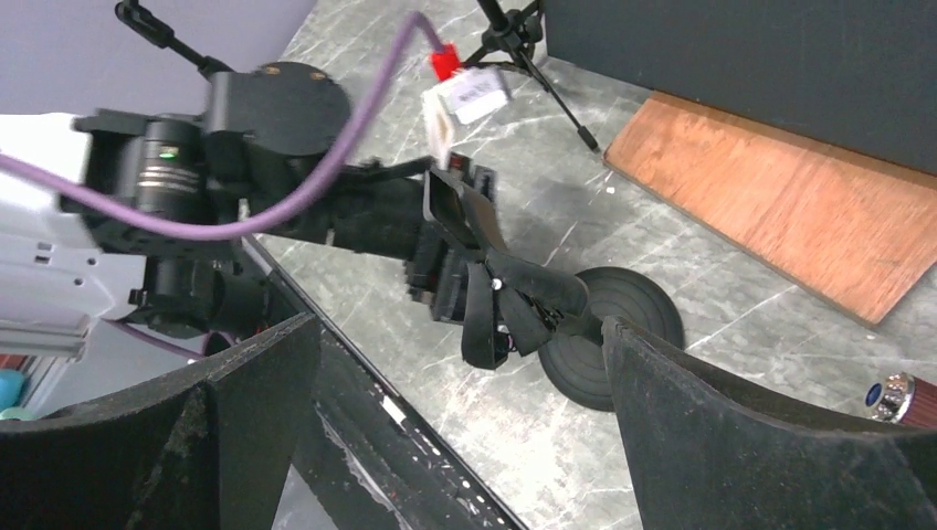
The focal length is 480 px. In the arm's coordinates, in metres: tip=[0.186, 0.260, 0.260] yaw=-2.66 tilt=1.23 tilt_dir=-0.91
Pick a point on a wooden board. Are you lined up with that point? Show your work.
Wooden board: pixel (774, 204)
Spot straight below the gripper: (617, 380)
Offset right in the image ≈ 0.120 m
Offset up in the image ≈ 0.115 m
Image right, in the arm's axes = (cos(yaw), sin(yaw)) = (cos(-2.66), sin(-2.66)) = (-0.886, -0.463)
Image up, in the arm's axes = (-sin(yaw), cos(yaw)) = (0.463, -0.886)
Move = offset right · image right + offset up · image up = 0.120 · (-0.886, -0.463) + 0.115 · (0.463, -0.886) = (-0.053, -0.157) m
Goal = tip + move = (0.186, 0.260) + (-0.053, -0.157) = (0.133, 0.103) m
Distance to move = √((-0.053)² + (-0.157)²) = 0.166 m
Lined up (within 0.02 m)? 0.166 ≥ 0.02, so no
